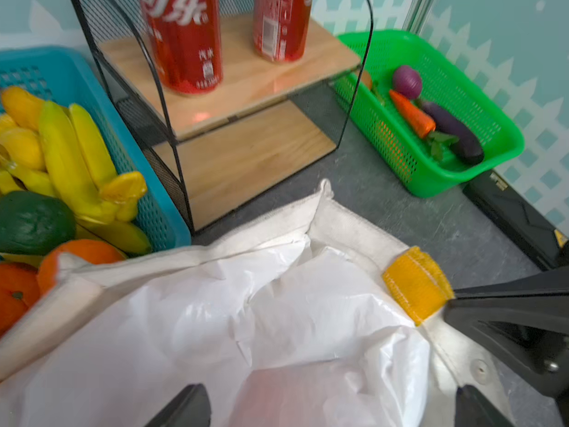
### Please report the distance between the lens and point (x=432, y=220). [inches] Leave out the unit.
20.2

### How long would a straight line from point (x=406, y=422) to point (x=485, y=369) be? [inches] Leave out the unit.
2.5

### Could you check if point (x=485, y=369) is closer to the camera than 3 in? (Y/N)
N

### depth from camera for point (x=454, y=330)
[inches] Leave out the unit.
7.0

